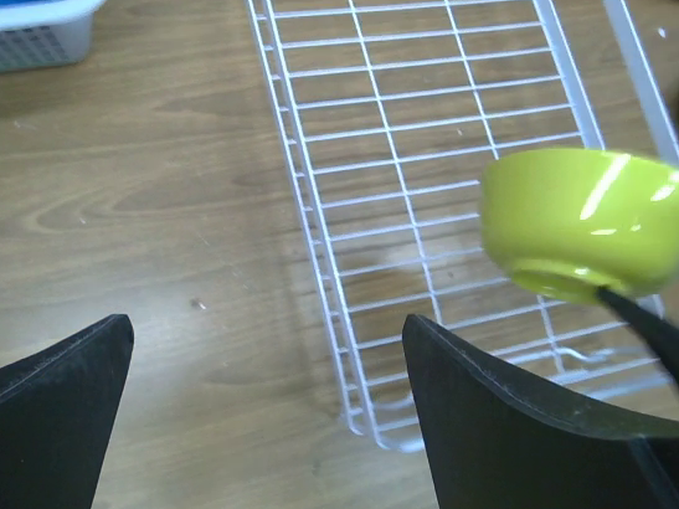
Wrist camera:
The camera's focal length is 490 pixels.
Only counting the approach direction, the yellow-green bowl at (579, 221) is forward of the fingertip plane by 76 mm.
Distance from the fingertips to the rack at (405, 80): 364 mm.
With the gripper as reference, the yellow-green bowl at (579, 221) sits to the right.
